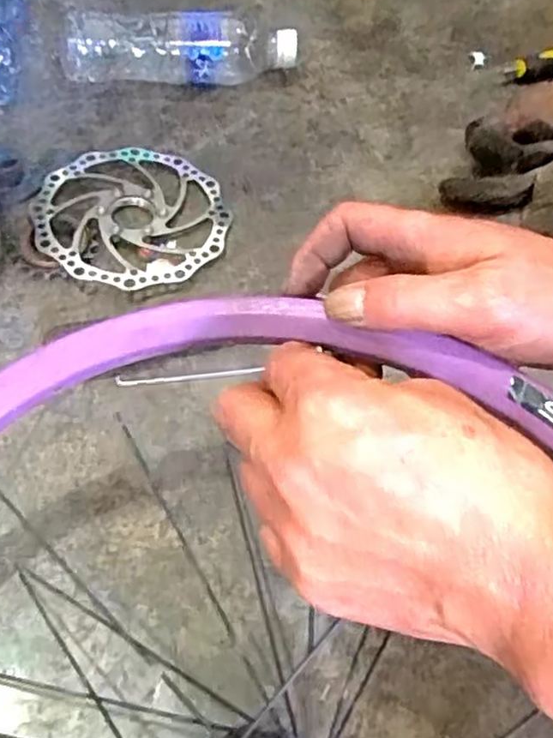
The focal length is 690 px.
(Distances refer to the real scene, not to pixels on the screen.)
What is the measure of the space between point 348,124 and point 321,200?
100 mm

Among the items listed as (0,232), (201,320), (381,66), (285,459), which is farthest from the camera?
(381,66)

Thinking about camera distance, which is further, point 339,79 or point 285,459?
point 339,79

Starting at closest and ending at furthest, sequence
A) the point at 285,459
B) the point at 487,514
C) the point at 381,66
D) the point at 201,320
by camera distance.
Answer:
1. the point at 487,514
2. the point at 285,459
3. the point at 201,320
4. the point at 381,66

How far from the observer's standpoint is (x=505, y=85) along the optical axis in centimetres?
65.0

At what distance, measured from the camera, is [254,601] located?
0.405 metres

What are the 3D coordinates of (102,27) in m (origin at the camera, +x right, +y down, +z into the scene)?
(-0.156, -0.307, 0.586)

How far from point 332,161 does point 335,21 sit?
213mm

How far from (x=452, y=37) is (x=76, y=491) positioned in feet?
1.904

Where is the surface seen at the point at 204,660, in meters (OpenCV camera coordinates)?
(-0.040, 0.159, 0.389)

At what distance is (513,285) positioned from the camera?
26.6cm

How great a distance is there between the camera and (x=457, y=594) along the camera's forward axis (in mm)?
222

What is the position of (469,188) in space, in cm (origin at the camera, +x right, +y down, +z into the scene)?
(15.5, -14.6, 55.4)

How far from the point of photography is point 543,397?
0.285 metres

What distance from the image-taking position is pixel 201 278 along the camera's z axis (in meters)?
0.513

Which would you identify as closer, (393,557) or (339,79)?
(393,557)

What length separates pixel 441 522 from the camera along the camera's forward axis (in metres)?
0.218

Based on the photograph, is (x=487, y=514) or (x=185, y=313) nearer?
(x=487, y=514)

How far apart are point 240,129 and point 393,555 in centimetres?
46.5

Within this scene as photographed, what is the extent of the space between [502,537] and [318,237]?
15.5 cm

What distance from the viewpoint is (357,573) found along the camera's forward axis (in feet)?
0.776

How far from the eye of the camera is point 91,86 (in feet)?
2.011

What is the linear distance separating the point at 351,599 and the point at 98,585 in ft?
0.695
